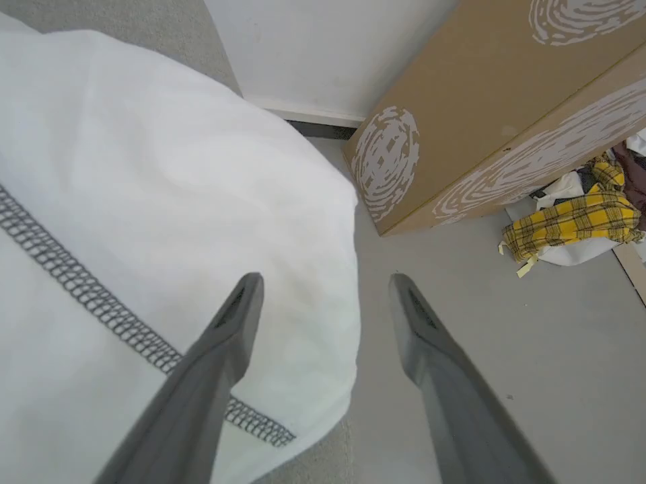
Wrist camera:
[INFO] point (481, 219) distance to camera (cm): 95
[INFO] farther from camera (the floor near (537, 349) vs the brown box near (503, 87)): floor
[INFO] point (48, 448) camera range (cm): 10
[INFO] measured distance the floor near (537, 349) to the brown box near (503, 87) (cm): 68
